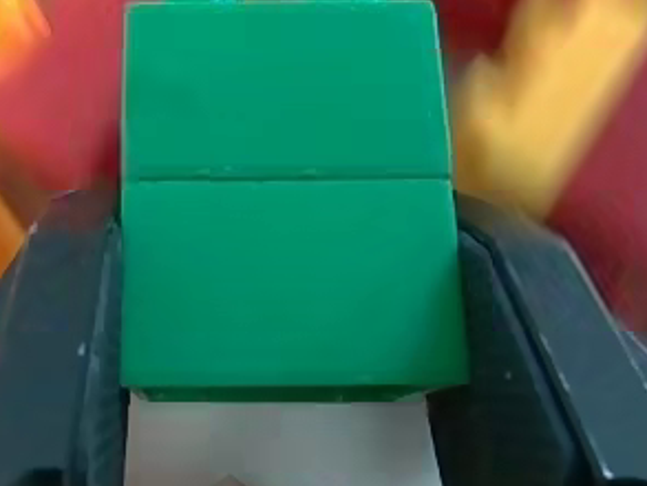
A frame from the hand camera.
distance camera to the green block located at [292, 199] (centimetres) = 8
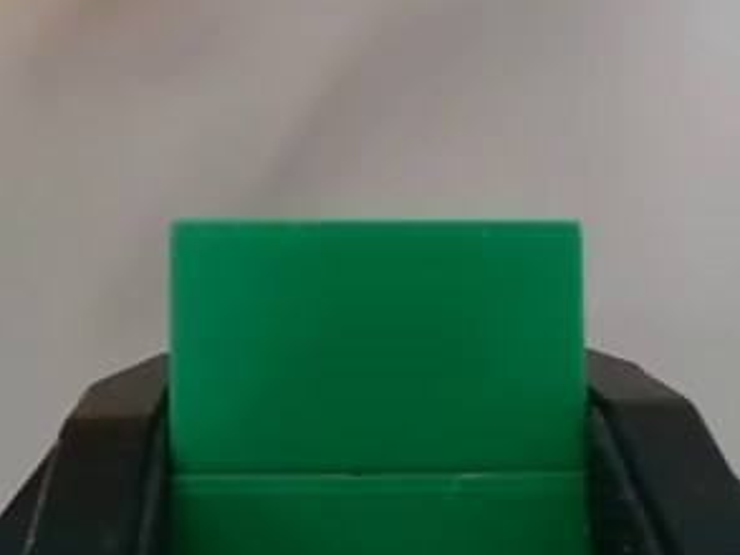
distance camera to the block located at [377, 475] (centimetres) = 8
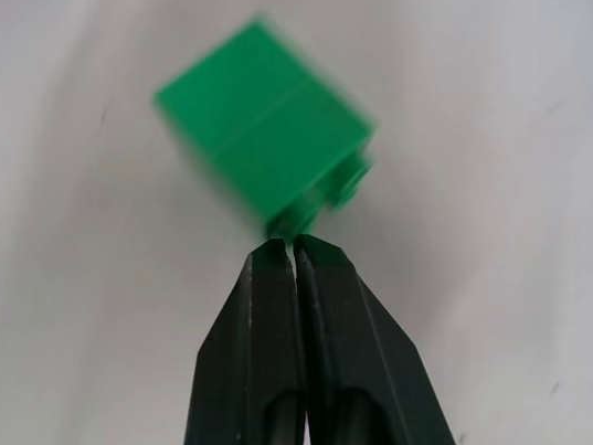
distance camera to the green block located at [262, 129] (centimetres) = 9
